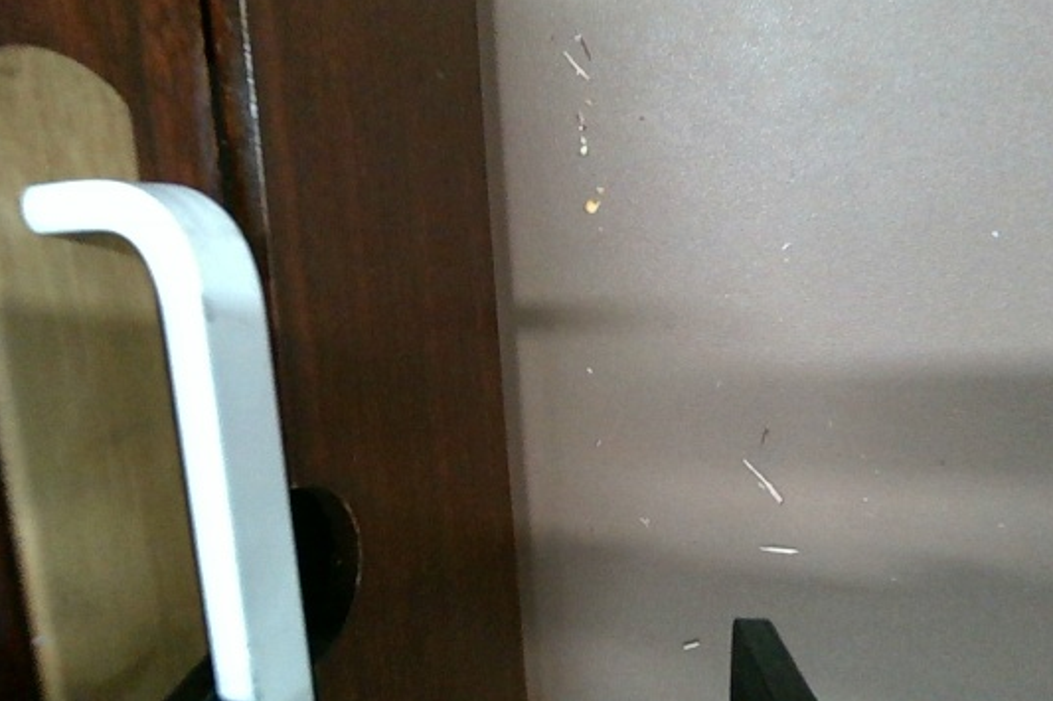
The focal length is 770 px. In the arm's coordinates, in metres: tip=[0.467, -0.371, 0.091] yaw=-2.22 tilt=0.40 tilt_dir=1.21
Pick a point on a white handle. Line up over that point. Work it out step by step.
White handle: at (216, 459)
Where the gripper would land: (639, 478)
Offset right in the image ≈ -0.017 m
Offset up in the image ≈ 0.057 m
Image right, in the arm's axes = (cos(yaw), sin(yaw)) = (cos(-2.22), sin(-2.22)) = (-0.605, -0.797)
Image up, in the arm's axes = (-sin(yaw), cos(yaw)) = (0.797, -0.605)
Move = offset right × image right + offset up × image up = -0.017 × (-0.605, -0.797) + 0.057 × (0.797, -0.605) = (0.056, -0.021) m
Target = tip + move = (0.467, -0.371) + (0.056, -0.021) = (0.523, -0.392) m
Distance to move = √(0.056² + (-0.021)²) = 0.060 m
Lined up already (within 0.02 m)? 0.060 ≥ 0.02, so no
